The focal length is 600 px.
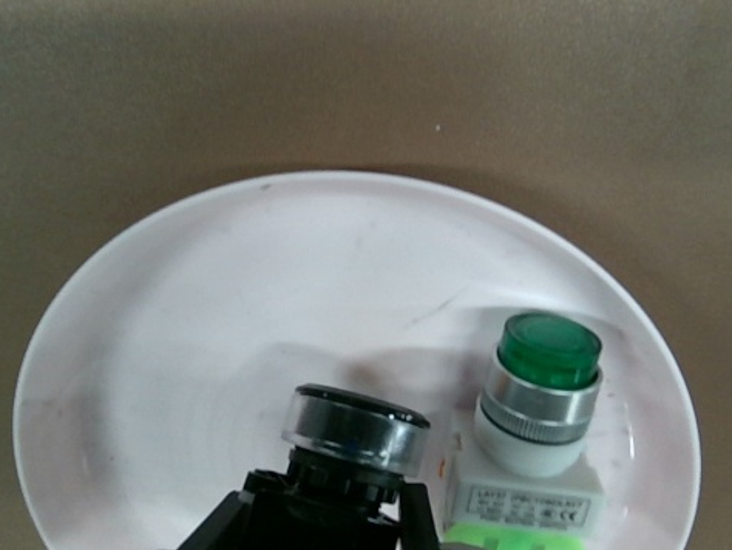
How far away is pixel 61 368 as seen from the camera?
0.529 feet

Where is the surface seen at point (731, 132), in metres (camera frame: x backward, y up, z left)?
(-0.137, 0.033, -0.083)

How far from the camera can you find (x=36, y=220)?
156 millimetres

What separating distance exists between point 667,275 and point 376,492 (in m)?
0.091

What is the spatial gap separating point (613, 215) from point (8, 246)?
15.7 cm

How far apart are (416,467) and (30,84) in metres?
0.134

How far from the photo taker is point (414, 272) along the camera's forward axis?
15.1 centimetres

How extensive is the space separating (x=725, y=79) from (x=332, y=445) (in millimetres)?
123

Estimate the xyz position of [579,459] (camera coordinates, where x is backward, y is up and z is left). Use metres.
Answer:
(-0.147, -0.046, -0.053)

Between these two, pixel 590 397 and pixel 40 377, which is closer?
pixel 590 397

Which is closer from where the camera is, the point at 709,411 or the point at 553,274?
the point at 553,274

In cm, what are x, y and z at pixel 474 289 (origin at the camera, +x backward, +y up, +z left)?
(-15.2, -0.4, -2.8)

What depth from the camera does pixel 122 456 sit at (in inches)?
7.03

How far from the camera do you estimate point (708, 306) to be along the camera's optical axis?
15.3 centimetres

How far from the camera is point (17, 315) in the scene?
0.168 metres

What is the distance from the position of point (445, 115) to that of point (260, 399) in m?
0.092

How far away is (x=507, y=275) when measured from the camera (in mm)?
148

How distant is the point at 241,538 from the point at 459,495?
0.055 m

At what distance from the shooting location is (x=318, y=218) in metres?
0.146

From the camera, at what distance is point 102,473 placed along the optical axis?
0.180 m

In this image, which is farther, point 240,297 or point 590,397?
point 240,297
